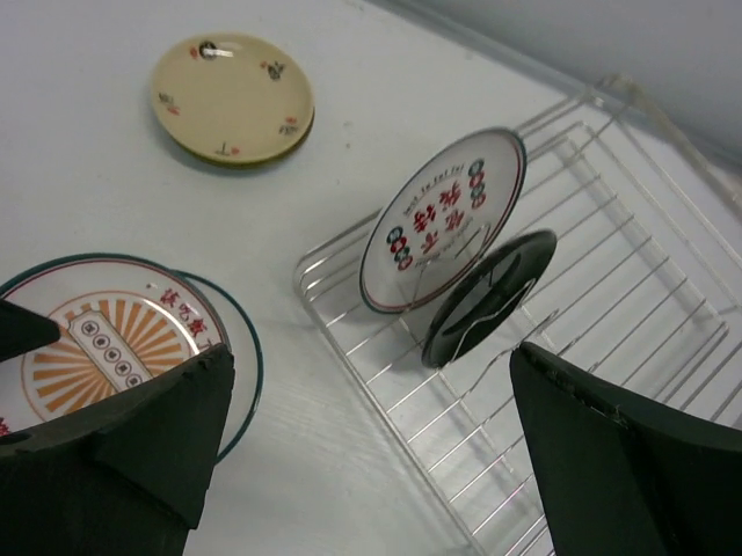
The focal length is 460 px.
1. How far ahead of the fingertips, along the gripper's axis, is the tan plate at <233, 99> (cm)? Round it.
35 centimetres
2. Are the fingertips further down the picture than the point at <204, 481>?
No
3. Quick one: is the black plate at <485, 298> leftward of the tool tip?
No
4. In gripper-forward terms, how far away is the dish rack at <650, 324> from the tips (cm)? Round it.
20 centimetres
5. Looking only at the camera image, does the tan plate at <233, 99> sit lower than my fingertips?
No
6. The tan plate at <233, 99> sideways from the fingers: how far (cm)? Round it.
13 centimetres to the left
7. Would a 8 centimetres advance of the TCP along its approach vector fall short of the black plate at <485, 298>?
Yes
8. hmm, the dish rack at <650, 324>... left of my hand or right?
Right
